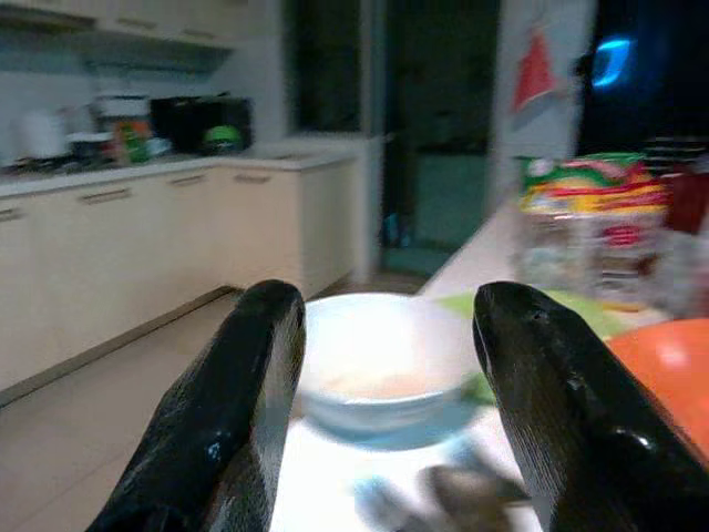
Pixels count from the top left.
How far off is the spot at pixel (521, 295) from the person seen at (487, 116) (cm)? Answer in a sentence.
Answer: I can't see the person here.
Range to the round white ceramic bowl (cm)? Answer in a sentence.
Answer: The round white ceramic bowl lies at roughly 39.7 cm from the camera.
